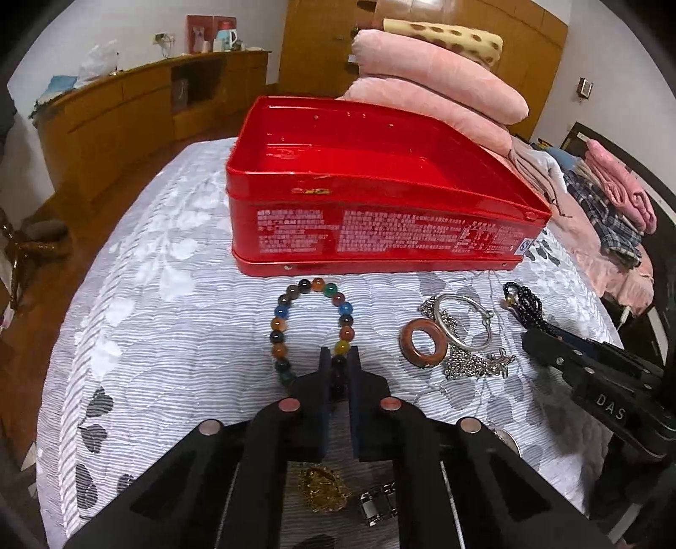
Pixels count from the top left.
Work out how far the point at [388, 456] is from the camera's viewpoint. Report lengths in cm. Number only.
6.1
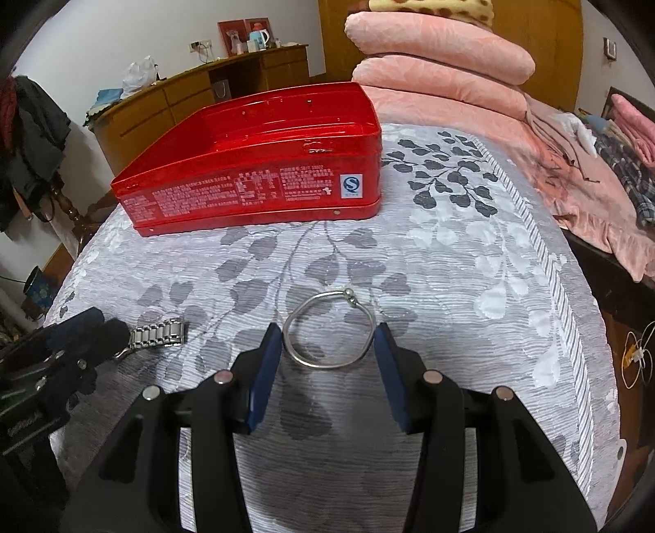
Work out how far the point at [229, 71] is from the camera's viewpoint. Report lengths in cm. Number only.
144.3
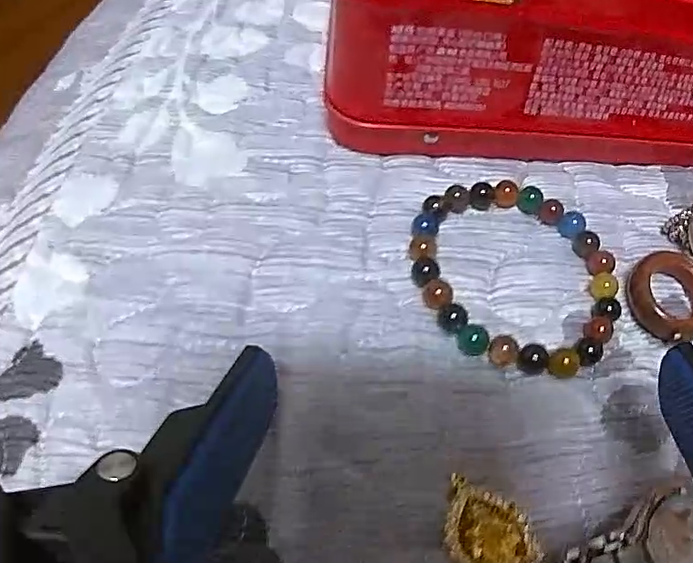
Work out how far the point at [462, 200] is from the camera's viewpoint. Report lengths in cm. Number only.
16.4
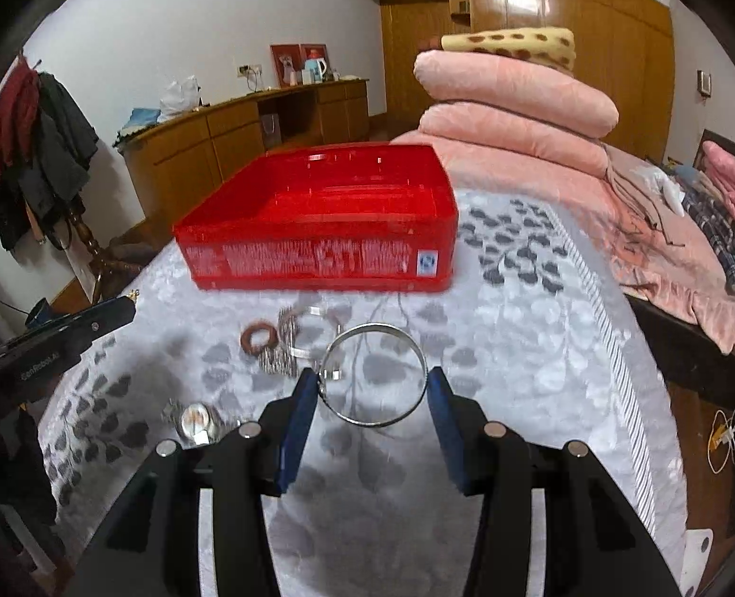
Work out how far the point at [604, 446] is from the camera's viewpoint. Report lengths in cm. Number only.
11.9
